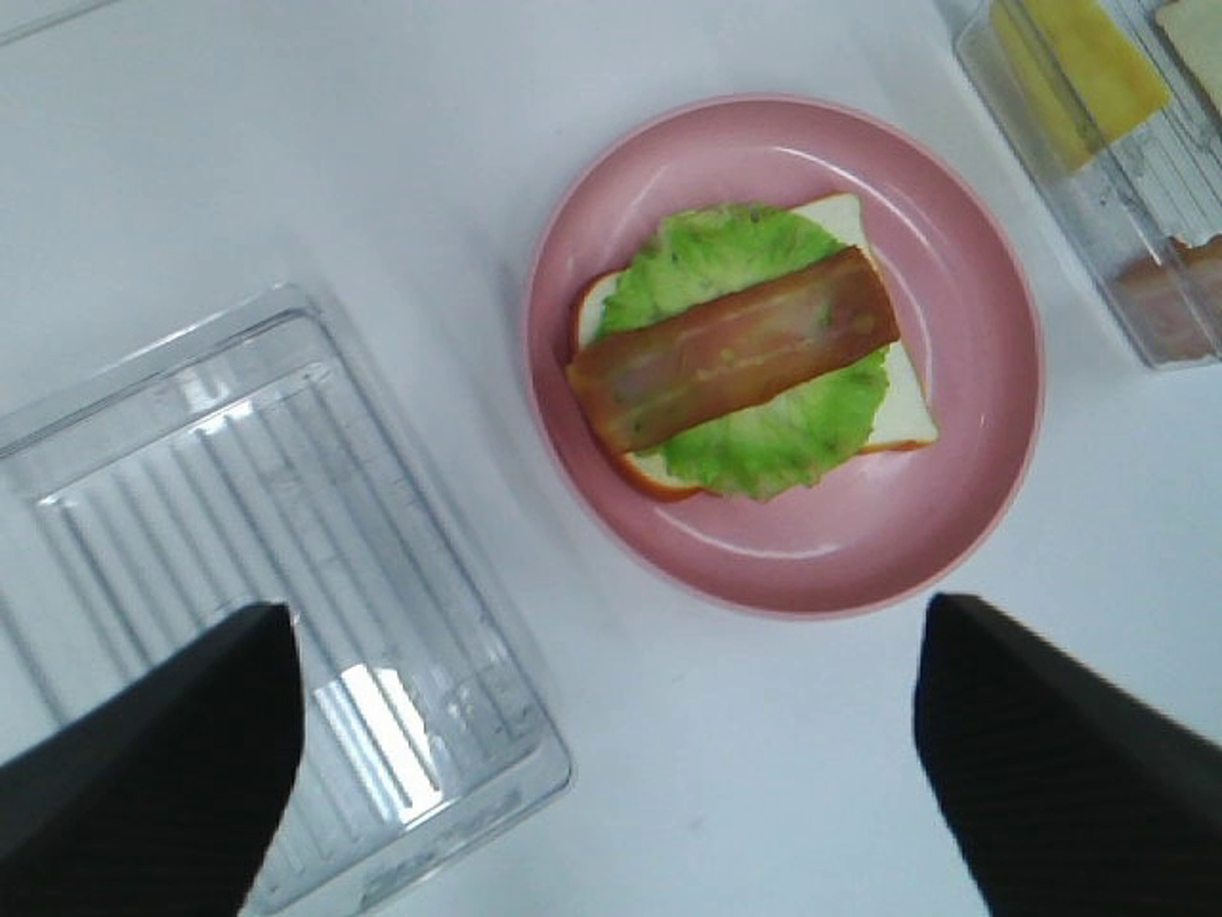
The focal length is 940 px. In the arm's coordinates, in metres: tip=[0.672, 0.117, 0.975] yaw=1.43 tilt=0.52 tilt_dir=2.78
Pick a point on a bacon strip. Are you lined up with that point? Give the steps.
Bacon strip: pixel (728, 354)
Going straight down, the gripper lands at: (509, 586)
Gap right in the picture ≈ 0.078 m
Gap up in the picture ≈ 0.089 m
Picture right, in the arm's axes = (cos(yaw), sin(yaw)) = (cos(1.43), sin(1.43)) = (0.140, 0.990)
Picture up, in the arm's axes = (-sin(yaw), cos(yaw)) = (-0.990, 0.140)
Move = gap right × picture right + gap up × picture up = 0.078 × (0.140, 0.990) + 0.089 × (-0.990, 0.140) = (-0.077, 0.090) m
Target = tip + move = (0.672, 0.117) + (-0.077, 0.090) = (0.595, 0.207) m
Distance to move = √((-0.077)² + 0.090²) = 0.118 m
Lined up (within 0.02 m)? 0.118 ≥ 0.02, so no
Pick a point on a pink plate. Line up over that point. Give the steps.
Pink plate: pixel (854, 543)
Going straight down, the gripper lands at: (509, 586)
Gap right in the picture ≈ 0.138 m
Gap up in the picture ≈ 0.020 m
Picture right, in the arm's axes = (cos(yaw), sin(yaw)) = (cos(1.43), sin(1.43)) = (0.140, 0.990)
Picture up, in the arm's axes = (-sin(yaw), cos(yaw)) = (-0.990, 0.140)
Move = gap right × picture right + gap up × picture up = 0.138 × (0.140, 0.990) + 0.020 × (-0.990, 0.140) = (0.000, 0.139) m
Target = tip + move = (0.672, 0.117) + (0.000, 0.139) = (0.672, 0.256) m
Distance to move = √(0.000² + 0.139²) = 0.139 m
Lined up before the move (within 0.02 m)? 0.139 ≥ 0.02, so no
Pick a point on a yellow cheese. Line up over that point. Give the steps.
Yellow cheese: pixel (1114, 77)
Going straight down, the gripper lands at: (509, 586)
Gap right in the picture ≈ 0.214 m
Gap up in the picture ≈ 0.192 m
Picture right, in the arm's axes = (cos(yaw), sin(yaw)) = (cos(1.43), sin(1.43)) = (0.140, 0.990)
Picture up, in the arm's axes = (-sin(yaw), cos(yaw)) = (-0.990, 0.140)
Move = gap right × picture right + gap up × picture up = 0.214 × (0.140, 0.990) + 0.192 × (-0.990, 0.140) = (-0.160, 0.239) m
Target = tip + move = (0.672, 0.117) + (-0.160, 0.239) = (0.512, 0.356) m
Distance to move = √((-0.160)² + 0.239²) = 0.288 m
Lined up before the move (within 0.02 m)? 0.288 ≥ 0.02, so no
